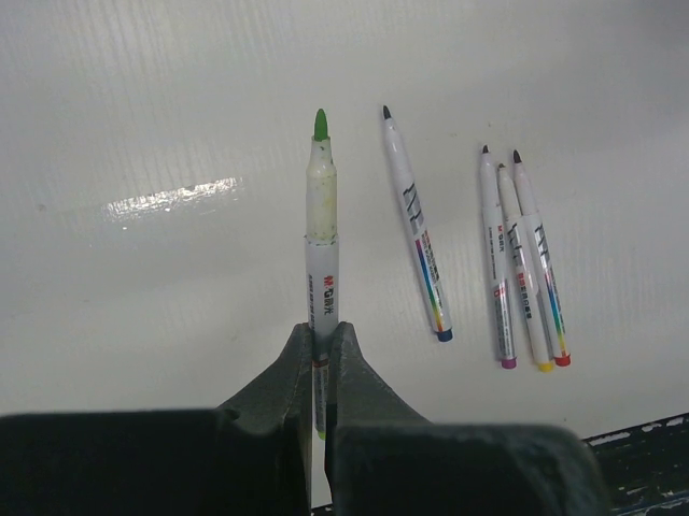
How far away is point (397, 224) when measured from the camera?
0.232m

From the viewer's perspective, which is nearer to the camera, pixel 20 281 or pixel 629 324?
pixel 20 281

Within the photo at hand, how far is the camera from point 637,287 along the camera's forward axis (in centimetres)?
25.8

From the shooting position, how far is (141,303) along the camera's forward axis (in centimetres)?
22.7

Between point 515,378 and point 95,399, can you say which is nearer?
point 95,399

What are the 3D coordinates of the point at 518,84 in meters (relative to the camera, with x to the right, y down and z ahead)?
(0.090, -0.095, 0.222)

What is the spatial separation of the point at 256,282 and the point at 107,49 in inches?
5.27

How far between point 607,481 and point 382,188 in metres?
0.259

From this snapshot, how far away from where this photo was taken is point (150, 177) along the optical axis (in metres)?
0.213

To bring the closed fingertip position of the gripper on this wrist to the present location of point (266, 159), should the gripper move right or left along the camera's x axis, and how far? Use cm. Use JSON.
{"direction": "left", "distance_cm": 3.5}

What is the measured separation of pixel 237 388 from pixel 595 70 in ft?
0.880

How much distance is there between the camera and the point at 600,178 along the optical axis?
239 mm

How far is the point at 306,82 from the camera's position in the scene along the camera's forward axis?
0.691 ft

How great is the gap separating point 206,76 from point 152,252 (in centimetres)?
9.4

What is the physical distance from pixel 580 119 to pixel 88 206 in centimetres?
26.8

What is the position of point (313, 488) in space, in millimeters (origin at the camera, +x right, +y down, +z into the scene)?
(-10, 60, 109)

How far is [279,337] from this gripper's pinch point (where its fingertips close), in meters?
0.099

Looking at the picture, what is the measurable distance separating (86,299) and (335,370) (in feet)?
0.607

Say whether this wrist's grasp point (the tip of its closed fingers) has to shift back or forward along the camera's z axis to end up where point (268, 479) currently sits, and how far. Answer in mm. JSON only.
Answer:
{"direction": "back", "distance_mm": 98}

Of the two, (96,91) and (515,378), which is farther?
(515,378)

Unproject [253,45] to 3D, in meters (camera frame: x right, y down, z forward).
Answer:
(-0.047, -0.106, 0.204)

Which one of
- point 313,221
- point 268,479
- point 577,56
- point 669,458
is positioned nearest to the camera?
point 268,479

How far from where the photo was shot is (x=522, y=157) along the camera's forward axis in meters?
0.232

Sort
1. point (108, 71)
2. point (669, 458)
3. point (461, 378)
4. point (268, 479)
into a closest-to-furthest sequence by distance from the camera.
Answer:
point (268, 479), point (108, 71), point (461, 378), point (669, 458)

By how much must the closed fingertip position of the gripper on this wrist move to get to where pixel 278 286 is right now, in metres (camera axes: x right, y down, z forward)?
(-0.032, -0.011, 0.085)

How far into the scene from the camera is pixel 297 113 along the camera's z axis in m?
0.214

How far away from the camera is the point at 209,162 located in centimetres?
21.4
